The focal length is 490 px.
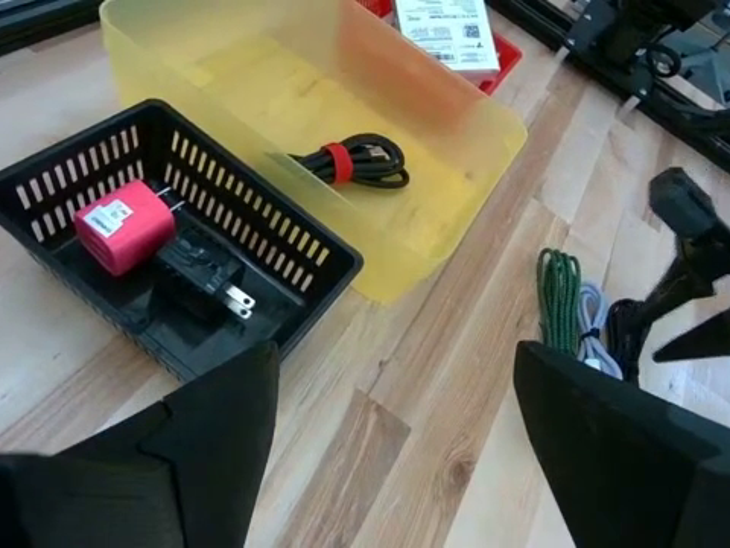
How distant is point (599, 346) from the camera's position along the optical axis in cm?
36.4

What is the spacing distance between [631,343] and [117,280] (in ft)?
1.17

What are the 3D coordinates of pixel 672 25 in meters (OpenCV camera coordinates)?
(0.360, -0.291, 0.579)

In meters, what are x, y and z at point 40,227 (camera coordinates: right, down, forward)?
(-0.169, -0.024, 0.251)

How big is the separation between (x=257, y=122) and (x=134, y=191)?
5.54 inches

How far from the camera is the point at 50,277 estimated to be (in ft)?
0.85

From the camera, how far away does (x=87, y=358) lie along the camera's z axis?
24.4 centimetres

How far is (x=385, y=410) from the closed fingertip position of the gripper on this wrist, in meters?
0.19

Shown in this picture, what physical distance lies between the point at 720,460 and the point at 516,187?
41.7cm

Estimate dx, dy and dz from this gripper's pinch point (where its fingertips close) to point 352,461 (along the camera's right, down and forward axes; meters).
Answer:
(-0.015, 0.082, 0.156)

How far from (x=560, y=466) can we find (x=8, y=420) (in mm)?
239

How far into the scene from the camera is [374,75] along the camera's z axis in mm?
420

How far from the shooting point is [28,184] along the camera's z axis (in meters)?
0.23

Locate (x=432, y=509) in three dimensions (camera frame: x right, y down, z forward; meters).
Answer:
(0.037, 0.128, 0.267)

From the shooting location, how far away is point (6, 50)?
12.67 inches

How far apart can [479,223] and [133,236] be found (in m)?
0.27

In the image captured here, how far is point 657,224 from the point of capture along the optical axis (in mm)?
507

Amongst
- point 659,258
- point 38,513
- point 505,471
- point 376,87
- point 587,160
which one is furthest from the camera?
point 587,160

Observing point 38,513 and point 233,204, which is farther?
point 233,204

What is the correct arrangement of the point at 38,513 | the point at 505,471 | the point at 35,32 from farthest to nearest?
the point at 35,32
the point at 505,471
the point at 38,513

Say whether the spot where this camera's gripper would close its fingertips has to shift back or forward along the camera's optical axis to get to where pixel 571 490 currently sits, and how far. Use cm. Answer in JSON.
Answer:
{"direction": "back", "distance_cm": 2.5}

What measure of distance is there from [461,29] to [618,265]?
0.837 feet

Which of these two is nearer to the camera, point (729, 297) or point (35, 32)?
point (35, 32)

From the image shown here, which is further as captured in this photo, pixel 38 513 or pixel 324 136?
pixel 324 136

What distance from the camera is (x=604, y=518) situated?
75 millimetres

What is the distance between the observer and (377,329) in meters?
0.32

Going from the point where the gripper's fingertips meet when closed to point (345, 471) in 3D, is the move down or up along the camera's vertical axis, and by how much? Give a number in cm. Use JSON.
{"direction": "down", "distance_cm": 8.5}
